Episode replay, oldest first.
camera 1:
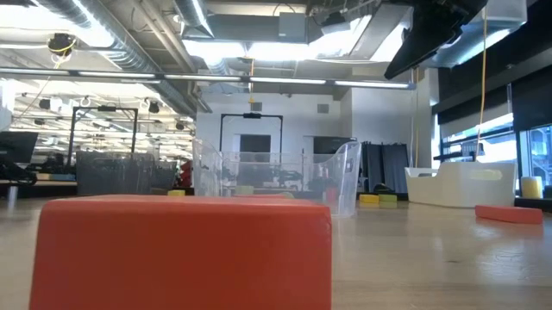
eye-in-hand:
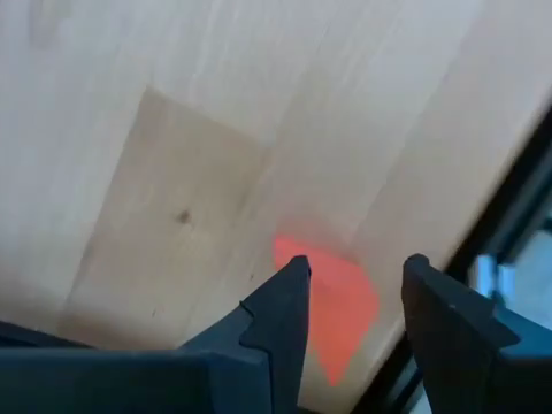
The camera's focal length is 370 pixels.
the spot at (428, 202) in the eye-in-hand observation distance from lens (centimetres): 15.2
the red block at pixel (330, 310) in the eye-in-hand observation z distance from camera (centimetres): 16.5
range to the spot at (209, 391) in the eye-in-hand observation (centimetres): 3.7
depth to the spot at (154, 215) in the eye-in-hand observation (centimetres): 14.3
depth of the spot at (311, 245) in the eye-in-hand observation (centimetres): 15.4
